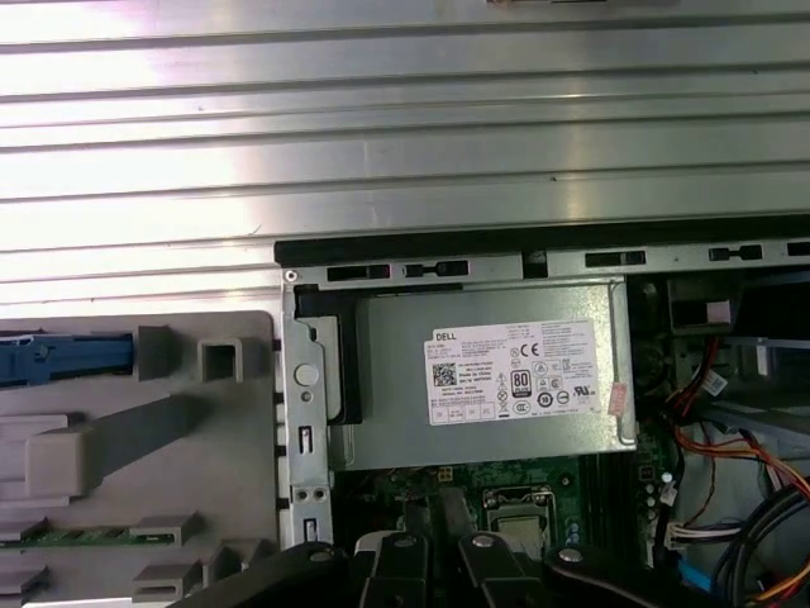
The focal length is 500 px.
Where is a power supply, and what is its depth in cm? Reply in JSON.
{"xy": [494, 373], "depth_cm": 22.3}
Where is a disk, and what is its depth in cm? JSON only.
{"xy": [63, 359], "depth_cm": 26.5}
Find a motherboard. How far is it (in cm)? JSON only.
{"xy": [418, 484], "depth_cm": 35.7}
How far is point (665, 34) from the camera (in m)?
0.394
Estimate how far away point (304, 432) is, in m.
0.206
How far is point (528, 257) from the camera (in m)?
0.216
